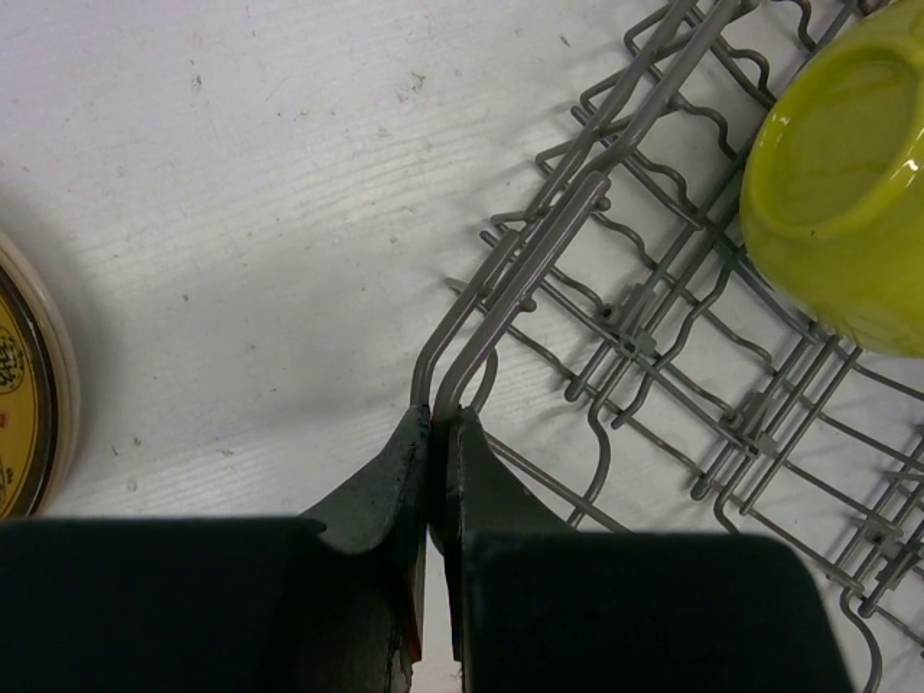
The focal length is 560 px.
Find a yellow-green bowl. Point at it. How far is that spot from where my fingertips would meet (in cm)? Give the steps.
Where the fingertips would meet: pixel (439, 444), depth ≈ 14.8 cm
Yellow-green bowl: pixel (832, 194), depth ≈ 15.9 cm
Ahead = object depth - fingertip depth = 15.9 - 14.8 = 1.1 cm
Right of the fingertips ≈ 11.2 cm
Down from the fingertips ≈ -6.9 cm
Distance = √(ahead² + right² + down²) = √(1.1² + 11.2² + (-6.9)²) = 13.2 cm
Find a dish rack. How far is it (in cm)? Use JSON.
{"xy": [640, 331], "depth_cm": 23.8}
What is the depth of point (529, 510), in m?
0.088
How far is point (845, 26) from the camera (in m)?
0.236
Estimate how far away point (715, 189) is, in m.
0.235
